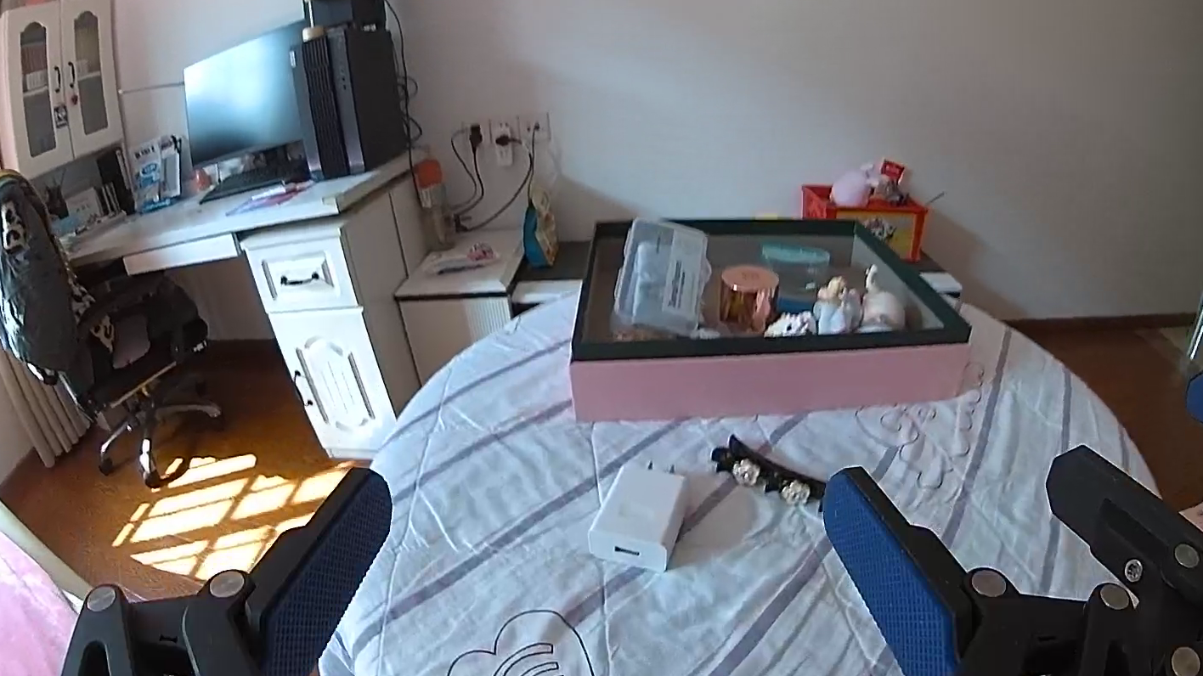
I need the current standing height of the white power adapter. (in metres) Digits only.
0.019
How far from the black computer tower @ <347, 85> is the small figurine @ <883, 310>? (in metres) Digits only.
1.185
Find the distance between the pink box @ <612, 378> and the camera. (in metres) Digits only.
0.322
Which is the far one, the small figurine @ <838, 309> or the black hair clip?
small figurine
